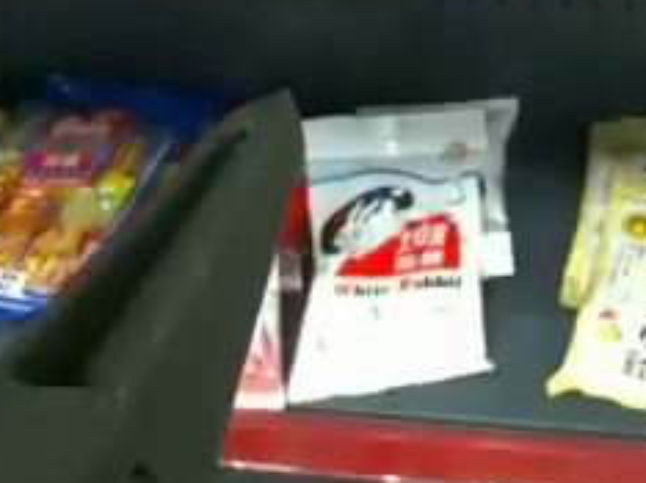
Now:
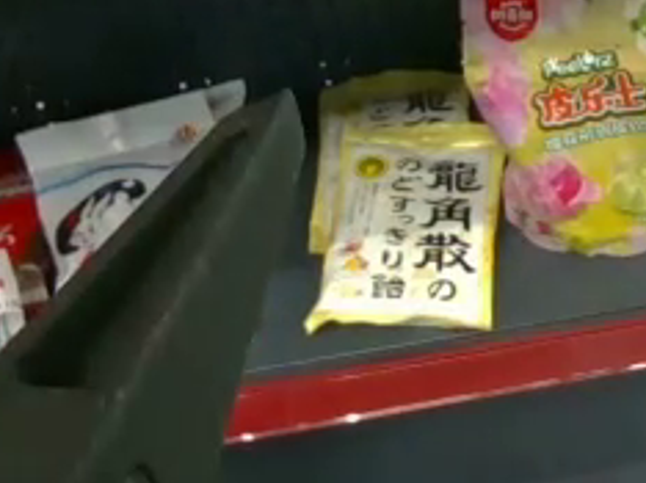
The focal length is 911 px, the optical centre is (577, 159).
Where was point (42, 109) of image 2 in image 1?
[324, 90]
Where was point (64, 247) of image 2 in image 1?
[327, 246]
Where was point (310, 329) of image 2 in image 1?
[551, 393]
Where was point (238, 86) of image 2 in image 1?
[511, 105]
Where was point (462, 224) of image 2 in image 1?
out of view
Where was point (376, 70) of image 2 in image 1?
out of view
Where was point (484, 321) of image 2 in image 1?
out of view
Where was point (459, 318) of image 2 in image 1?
out of view
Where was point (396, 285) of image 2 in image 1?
out of view
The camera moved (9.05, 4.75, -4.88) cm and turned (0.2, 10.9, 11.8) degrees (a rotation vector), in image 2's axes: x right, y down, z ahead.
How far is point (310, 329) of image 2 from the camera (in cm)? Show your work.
Same point in image 1: (551, 393)
Lens distortion: small
With the camera's turn undone = (551, 393) rotated by (-0.2, -10.9, -11.8) degrees = (426, 419)
Shift in x = 426 - 310 = 116 px
Pixels from centre = 426 - 577 = -151 px
Depth = (focal length * move right - pixels from centre * move ahead) / shift = (911 * 9.05 - (-151) * (-4.88)) / 116 = (8244.55 - 736.88) / 116 = 7507.67 / 116 = 64.7 cm
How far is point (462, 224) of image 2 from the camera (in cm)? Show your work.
Same point in image 1: out of view, so can't triangulate
Estimated depth ≈ 68.5 cm
